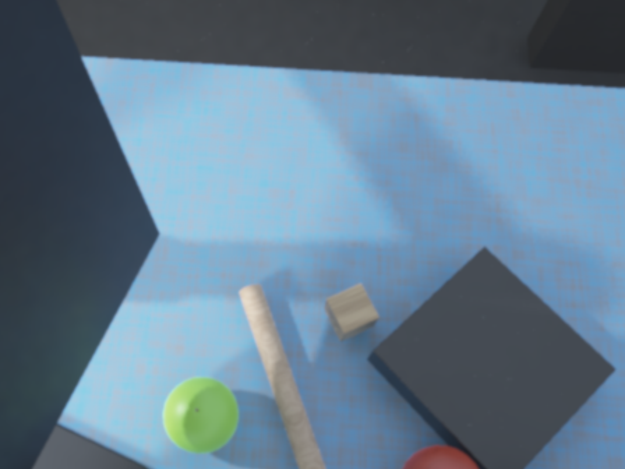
What distance is the hammer near (313, 462) from the camera at?
a: 639 millimeters
b: 258 millimeters
c: 406 millimeters
Answer: a
At what distance from the camera does the cube near (350, 311) appear?
a: 2881 millimeters
b: 1400 millimeters
c: 330 millimeters
d: 680 millimeters
Answer: d
Please report the distance between the lens and the box near (491, 367).
a: 659 millimeters
b: 1238 millimeters
c: 351 millimeters
d: 2324 millimeters
Answer: a
Please tell me the depth of point (440, 127) as seen from the camera.
a: 448 millimeters
b: 812 millimeters
Answer: b
Find the distance between point (183, 402) and the camera.
a: 935 millimeters
b: 613 millimeters
Answer: b
How far away does point (420, 376) sit from the point where this was shot?
a: 652 millimeters
b: 1388 millimeters
Answer: a
For this image, determine the depth of point (488, 419).
a: 328 millimeters
b: 641 millimeters
Answer: b
